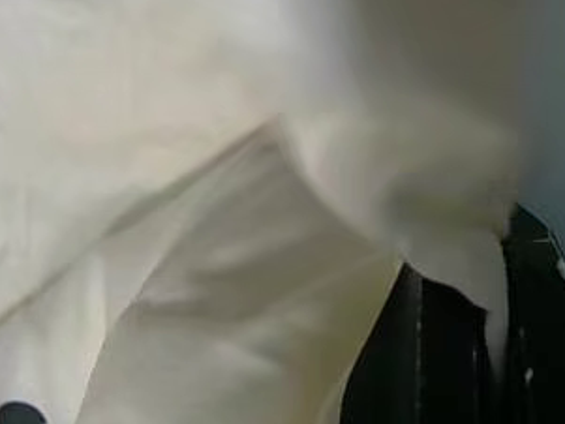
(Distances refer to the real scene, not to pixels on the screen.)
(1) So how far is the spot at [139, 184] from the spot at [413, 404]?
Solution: That's roughly 20.2cm.
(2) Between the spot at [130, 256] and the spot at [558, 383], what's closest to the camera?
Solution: It's the spot at [558, 383].
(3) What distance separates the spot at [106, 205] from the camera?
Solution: It's about 26.9cm away.
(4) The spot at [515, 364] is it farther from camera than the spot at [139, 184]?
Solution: no
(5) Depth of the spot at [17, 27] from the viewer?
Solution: Depth: 25.7cm.
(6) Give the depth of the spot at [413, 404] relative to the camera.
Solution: Somewhere near 6.9cm.
